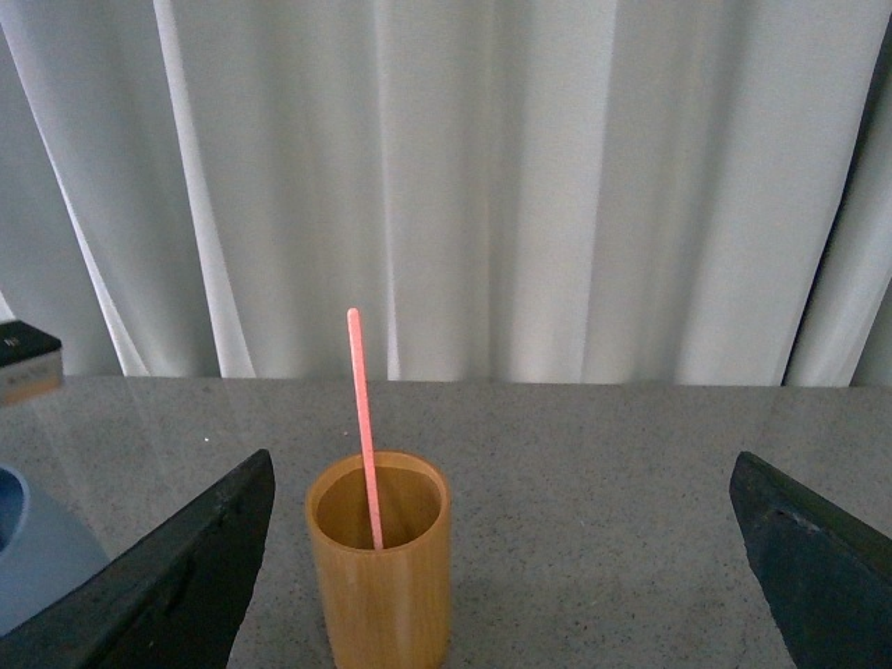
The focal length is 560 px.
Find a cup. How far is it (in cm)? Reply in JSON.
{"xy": [385, 598], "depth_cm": 29.4}
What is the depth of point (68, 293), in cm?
63.3
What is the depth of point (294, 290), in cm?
61.0
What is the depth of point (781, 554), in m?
0.09
